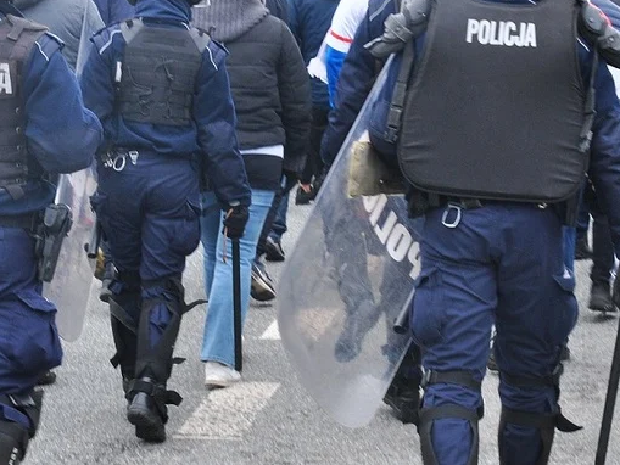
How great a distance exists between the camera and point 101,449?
6631 millimetres

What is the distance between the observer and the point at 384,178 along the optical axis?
17.3ft

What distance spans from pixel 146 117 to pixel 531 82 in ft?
7.28

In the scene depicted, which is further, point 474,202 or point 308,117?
point 308,117

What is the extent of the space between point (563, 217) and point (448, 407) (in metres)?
0.65

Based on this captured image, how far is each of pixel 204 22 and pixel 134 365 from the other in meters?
1.66

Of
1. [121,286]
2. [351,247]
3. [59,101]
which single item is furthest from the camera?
[121,286]

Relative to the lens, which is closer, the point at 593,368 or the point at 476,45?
the point at 476,45

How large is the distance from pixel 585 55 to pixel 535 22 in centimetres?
18

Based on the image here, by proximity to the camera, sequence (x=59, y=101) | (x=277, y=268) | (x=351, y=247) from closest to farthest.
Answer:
(x=59, y=101)
(x=351, y=247)
(x=277, y=268)

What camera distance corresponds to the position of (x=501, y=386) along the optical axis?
17.0 ft

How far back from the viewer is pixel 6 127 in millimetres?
4782

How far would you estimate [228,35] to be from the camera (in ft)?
25.5

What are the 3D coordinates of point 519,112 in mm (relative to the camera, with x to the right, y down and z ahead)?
(593, -340, 4924)

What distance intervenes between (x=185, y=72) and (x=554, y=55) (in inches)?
86.3

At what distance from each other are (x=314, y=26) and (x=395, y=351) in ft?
17.1

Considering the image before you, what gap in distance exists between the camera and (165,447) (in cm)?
668

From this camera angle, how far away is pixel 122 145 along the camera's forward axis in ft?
22.3

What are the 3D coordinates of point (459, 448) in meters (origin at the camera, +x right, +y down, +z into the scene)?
(0.41, 0.59, 4.79)

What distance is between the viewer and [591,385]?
7810 mm

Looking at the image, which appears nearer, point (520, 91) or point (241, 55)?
point (520, 91)

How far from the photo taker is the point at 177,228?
6848mm

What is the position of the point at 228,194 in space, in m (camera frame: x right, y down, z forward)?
(-0.33, -0.15, 6.94)
